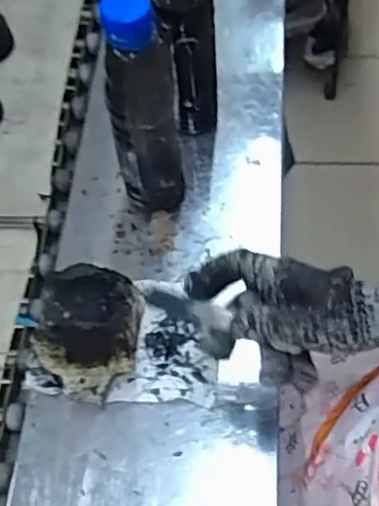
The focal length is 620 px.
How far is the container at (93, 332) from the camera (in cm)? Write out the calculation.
Endpoints: (87, 263), (87, 399)
True size ≈ 12.0 cm
Size in the image = 399 − 263 = 136 px
Depth = focal length × true size ÷ size in the image = 620 × 12.0 ÷ 136 = 54.7 cm
